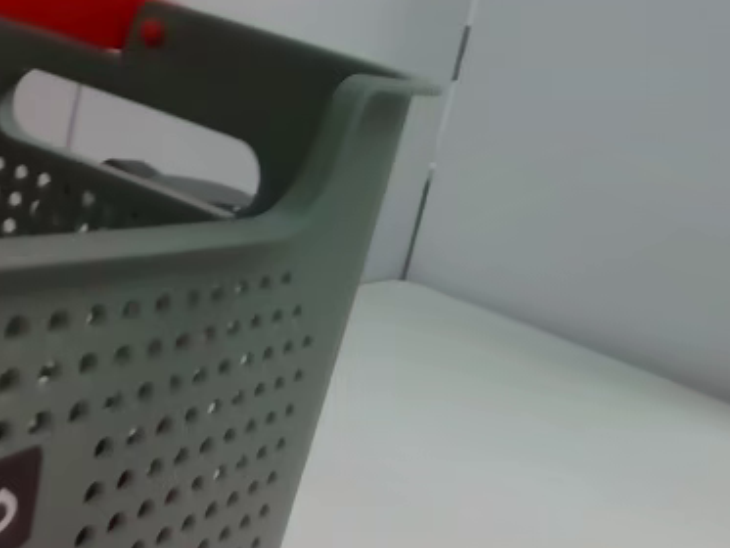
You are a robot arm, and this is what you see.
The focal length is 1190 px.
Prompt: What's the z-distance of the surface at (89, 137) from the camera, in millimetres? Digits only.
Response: 608

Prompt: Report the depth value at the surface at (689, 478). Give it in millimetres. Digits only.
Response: 664

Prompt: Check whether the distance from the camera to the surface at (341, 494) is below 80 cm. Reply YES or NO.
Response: YES.

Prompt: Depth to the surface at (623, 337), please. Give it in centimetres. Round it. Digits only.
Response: 89

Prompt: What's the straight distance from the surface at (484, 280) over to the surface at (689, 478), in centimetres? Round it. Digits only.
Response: 30

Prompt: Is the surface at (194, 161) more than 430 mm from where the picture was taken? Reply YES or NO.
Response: YES.

